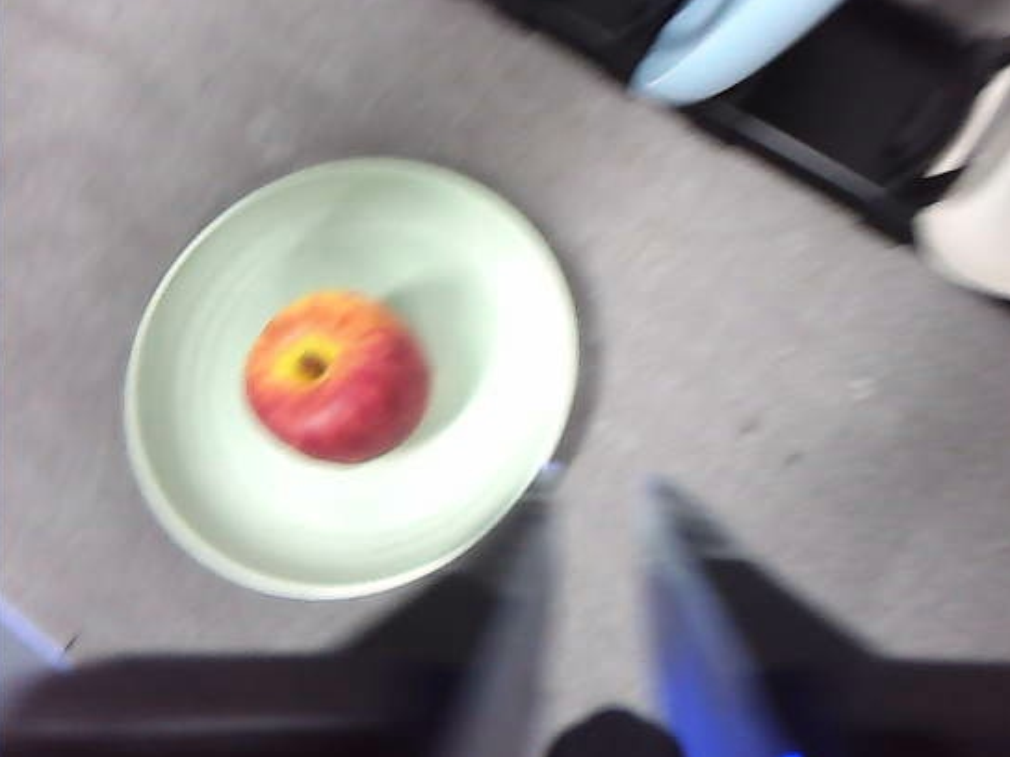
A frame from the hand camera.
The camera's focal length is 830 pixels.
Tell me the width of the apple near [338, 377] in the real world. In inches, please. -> Roughly 2.8 inches.
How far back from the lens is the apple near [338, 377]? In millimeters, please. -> Approximately 329 millimeters.
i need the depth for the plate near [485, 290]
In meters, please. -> 0.407 meters, roughly.
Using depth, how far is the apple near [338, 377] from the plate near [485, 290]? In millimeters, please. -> My estimate is 99 millimeters.
